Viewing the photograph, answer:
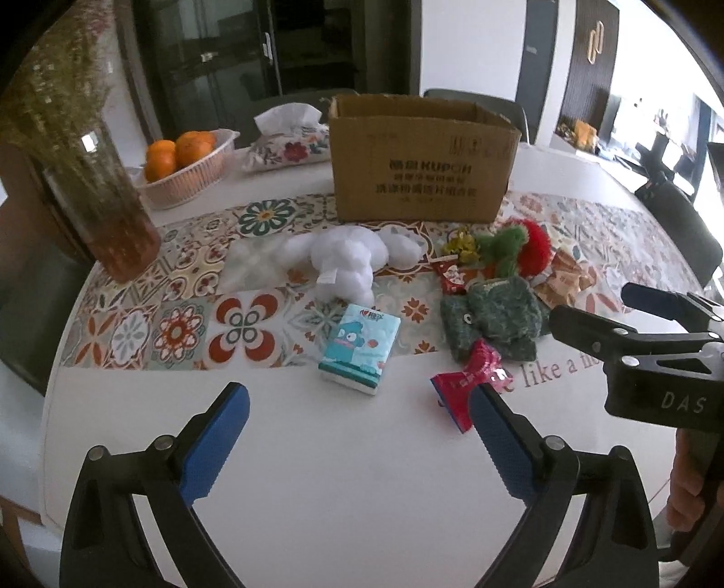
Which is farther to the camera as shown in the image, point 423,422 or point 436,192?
point 436,192

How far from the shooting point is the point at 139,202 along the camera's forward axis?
12.41 inches

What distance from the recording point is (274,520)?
0.576 ft

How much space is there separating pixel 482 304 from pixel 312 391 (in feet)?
0.60

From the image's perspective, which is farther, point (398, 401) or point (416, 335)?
point (416, 335)

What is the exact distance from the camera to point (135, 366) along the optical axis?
0.839 feet

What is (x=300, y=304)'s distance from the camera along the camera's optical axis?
298 mm

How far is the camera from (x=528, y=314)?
0.25 m

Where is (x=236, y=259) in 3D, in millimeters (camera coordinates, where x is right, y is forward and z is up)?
(-164, 345, 64)

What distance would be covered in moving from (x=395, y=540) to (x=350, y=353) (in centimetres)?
16.9

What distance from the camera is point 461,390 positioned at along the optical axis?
211 millimetres

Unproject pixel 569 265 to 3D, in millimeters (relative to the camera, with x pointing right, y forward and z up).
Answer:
(271, 279, 54)

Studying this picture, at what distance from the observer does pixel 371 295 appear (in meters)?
0.28

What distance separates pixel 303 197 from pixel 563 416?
46.5 cm

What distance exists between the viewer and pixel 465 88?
3.546ft

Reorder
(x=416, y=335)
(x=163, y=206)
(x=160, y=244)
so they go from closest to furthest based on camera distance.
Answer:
(x=416, y=335)
(x=160, y=244)
(x=163, y=206)

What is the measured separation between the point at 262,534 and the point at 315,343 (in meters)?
0.19
